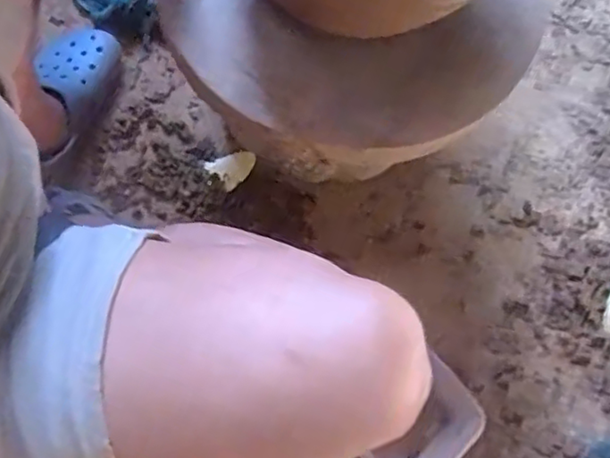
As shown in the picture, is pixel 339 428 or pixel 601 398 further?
pixel 601 398

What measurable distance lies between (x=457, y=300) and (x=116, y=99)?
52.5cm

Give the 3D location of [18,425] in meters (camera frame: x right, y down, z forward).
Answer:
(-0.180, 0.122, 0.386)

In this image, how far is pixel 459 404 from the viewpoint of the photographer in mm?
723

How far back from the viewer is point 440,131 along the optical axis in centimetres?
59.9

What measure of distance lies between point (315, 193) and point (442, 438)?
314 millimetres

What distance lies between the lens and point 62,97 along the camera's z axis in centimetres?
74.2

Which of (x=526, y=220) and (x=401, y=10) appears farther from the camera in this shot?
(x=526, y=220)

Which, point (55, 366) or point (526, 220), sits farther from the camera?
point (526, 220)

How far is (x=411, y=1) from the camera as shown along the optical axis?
474 mm

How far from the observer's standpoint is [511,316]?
0.846 meters

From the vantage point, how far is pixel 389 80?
0.619 meters

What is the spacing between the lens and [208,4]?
614 mm

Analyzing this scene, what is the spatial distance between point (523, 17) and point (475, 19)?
5.3 cm

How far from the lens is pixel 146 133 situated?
32.84 inches

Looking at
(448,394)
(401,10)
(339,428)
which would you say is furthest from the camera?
(448,394)

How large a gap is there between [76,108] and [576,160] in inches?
27.14

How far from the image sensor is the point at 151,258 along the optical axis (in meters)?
0.451

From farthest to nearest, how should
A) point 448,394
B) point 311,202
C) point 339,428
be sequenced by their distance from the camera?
1. point 311,202
2. point 448,394
3. point 339,428

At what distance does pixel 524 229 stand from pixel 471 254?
0.081 m

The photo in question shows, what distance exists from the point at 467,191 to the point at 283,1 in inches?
17.93

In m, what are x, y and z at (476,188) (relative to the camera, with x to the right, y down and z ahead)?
(0.230, -0.059, 0.888)

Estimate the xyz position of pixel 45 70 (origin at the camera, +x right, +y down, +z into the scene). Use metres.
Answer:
(-0.343, -0.210, 0.780)
